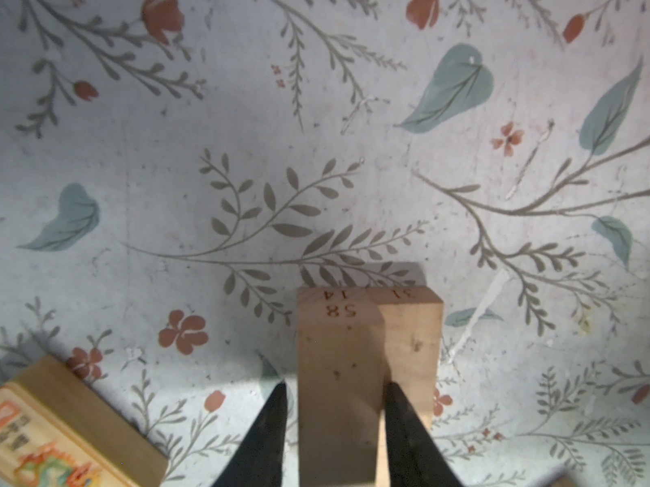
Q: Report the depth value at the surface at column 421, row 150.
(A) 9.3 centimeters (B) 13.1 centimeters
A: (A)
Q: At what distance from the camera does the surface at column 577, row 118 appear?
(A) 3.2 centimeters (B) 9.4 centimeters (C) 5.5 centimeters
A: (B)
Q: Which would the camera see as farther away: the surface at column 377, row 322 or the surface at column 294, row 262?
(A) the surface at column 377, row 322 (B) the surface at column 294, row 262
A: (B)
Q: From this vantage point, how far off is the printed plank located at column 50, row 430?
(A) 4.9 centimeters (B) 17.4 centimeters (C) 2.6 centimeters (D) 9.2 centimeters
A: (D)
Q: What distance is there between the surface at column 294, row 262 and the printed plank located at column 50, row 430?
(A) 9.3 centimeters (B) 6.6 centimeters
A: (A)
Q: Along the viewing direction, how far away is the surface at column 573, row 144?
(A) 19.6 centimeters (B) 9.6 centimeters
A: (B)
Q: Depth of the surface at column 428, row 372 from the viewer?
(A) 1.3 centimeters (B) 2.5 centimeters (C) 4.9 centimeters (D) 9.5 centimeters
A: (D)
